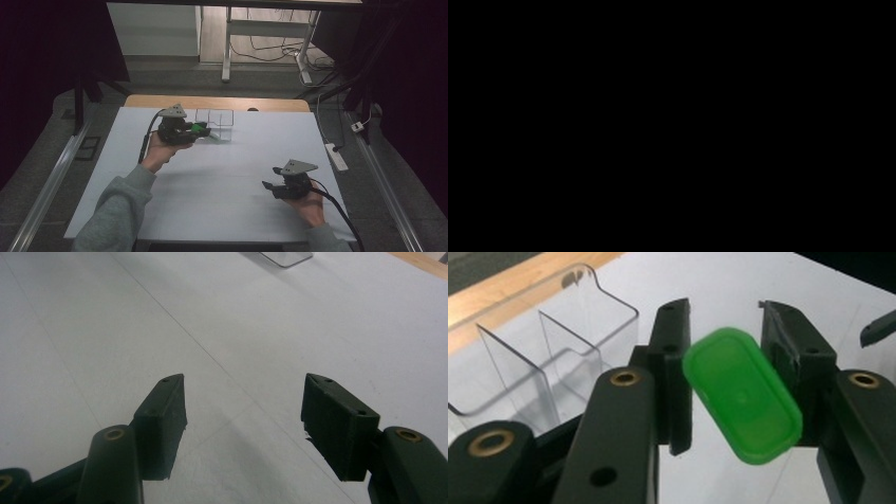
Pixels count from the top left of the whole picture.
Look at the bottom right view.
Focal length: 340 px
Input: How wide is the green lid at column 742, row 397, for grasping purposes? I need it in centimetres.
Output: Roughly 1.9 centimetres.
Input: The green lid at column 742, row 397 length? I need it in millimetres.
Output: Roughly 33 millimetres.
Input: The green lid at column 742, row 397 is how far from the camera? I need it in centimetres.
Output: Roughly 8.0 centimetres.
